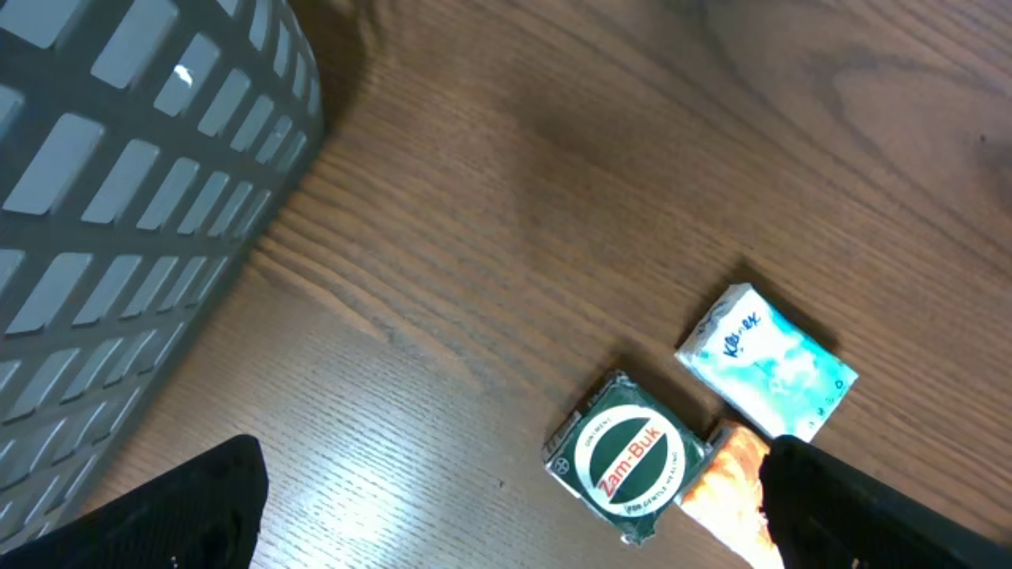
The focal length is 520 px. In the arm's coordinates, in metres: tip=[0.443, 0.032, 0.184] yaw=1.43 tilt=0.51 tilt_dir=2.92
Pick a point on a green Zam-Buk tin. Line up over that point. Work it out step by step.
Green Zam-Buk tin: pixel (623, 452)
Where the gripper would land: (492, 363)
Offset right in the image ~ 0.067 m
Offset up in the image ~ -0.042 m
Image right, in the arm's axes = (cos(yaw), sin(yaw)) = (cos(1.43), sin(1.43)) = (0.140, 0.990)
Image up, in the arm's axes = (-sin(yaw), cos(yaw)) = (-0.990, 0.140)
Move = offset right * image right + offset up * image up = 0.067 * (0.140, 0.990) + (-0.042) * (-0.990, 0.140) = (0.051, 0.060) m
Goal = tip + move = (0.443, 0.032) + (0.051, 0.060) = (0.494, 0.092) m
Distance to move = sqrt(0.051**2 + 0.060**2) = 0.079 m
Lined up before the move (within 0.02 m)? 0.079 >= 0.02, so no
